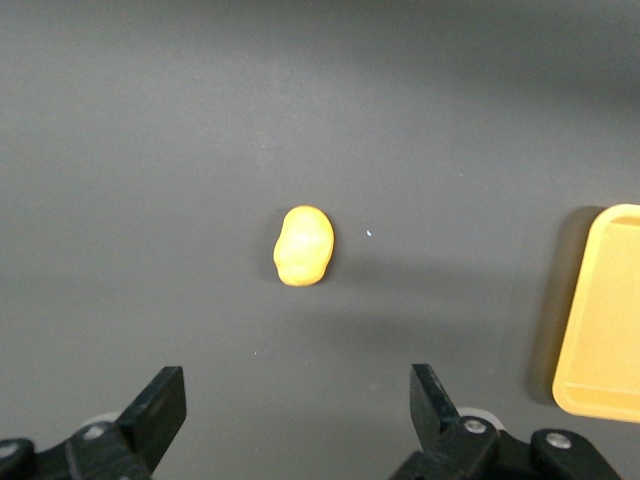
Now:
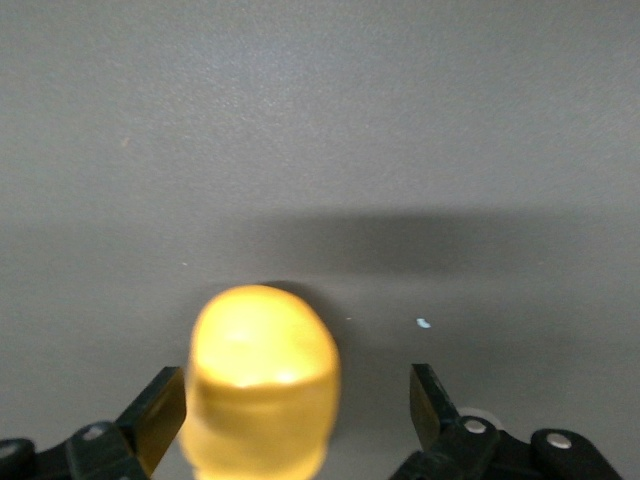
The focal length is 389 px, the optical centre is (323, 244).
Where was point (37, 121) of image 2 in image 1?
[234, 136]
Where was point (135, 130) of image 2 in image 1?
[271, 144]
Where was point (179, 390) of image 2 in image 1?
on the gripper
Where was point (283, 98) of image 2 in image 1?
[328, 140]
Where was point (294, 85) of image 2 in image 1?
[333, 136]
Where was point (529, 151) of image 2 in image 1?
[415, 171]
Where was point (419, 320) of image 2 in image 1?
[367, 231]
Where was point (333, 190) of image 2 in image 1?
[342, 177]
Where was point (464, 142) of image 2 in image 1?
[392, 165]
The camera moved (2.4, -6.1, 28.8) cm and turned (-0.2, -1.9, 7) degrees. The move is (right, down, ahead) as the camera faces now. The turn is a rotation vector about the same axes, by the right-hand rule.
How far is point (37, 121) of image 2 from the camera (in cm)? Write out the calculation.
In image 1: (234, 136)
Lens distortion: small
With the camera's turn undone = (234, 136) rotated by (0.2, 1.9, -7) degrees = (235, 146)
Disparity in x = 235 - 37 = 198 px
Pixels from centre = 235 - 323 = -88 px
Depth = (focal length * move right - pixels from centre * move ahead) / disparity = (389 * 2.4 - (-88) * 28.8) / 198 = (933.6 - (-2534.4)) / 198 = 3468 / 198 = 17.5 cm
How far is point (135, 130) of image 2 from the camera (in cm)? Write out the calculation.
In image 1: (271, 144)
Lens distortion: small
With the camera's turn undone = (271, 144) rotated by (0.2, 1.9, -7) degrees = (272, 149)
Disparity in x = 272 - 135 = 137 px
Pixels from centre = 272 - 323 = -51 px
Depth = (focal length * move right - pixels from centre * move ahead) / disparity = (389 * 2.4 - (-51) * 28.8) / 137 = (933.6 - (-1468.8)) / 137 = 2402.4 / 137 = 17.5 cm
